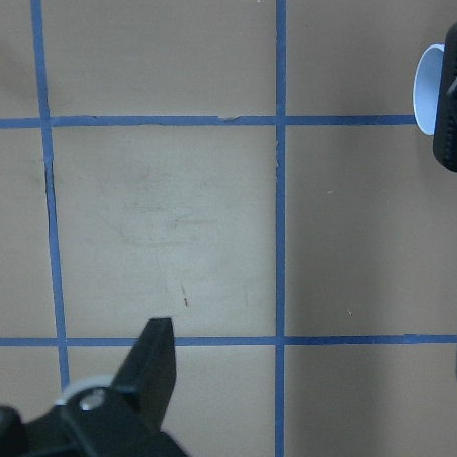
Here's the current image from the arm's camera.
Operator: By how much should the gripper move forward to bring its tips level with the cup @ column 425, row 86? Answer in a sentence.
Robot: The approach depth from the fingertips to the cup @ column 425, row 86 is about 0.305 meters.
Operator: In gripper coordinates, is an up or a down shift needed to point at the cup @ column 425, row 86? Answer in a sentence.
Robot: In the tool frame, pointing straight at the cup @ column 425, row 86 requires the gripper to move up.
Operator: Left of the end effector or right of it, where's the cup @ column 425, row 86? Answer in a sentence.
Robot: Relative to my fingers, the cup @ column 425, row 86 is on my right.
